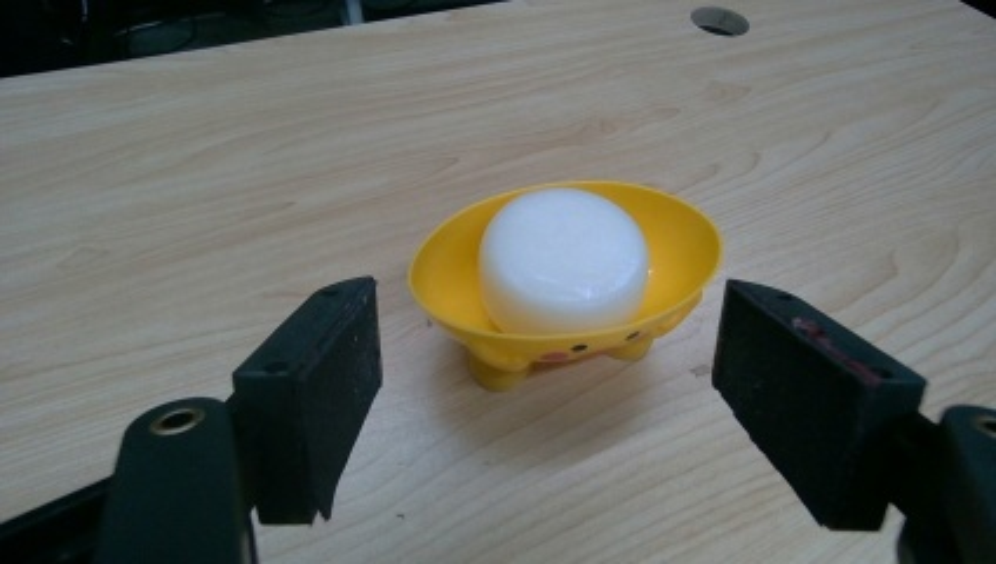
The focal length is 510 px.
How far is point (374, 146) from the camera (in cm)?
31.2
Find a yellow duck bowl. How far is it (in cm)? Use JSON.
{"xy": [680, 229], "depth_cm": 22.0}
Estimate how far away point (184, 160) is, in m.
0.296
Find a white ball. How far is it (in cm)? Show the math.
Position in the image: (562, 264)
Endpoints: (480, 260), (647, 260)
Size in the image = 647 − 480 = 167 px
True size ≈ 6.3 cm
Distance from the camera = focal length × true size ÷ size in the image = 510 × 6.3 ÷ 167 = 19.2 cm
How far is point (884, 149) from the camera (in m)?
0.340
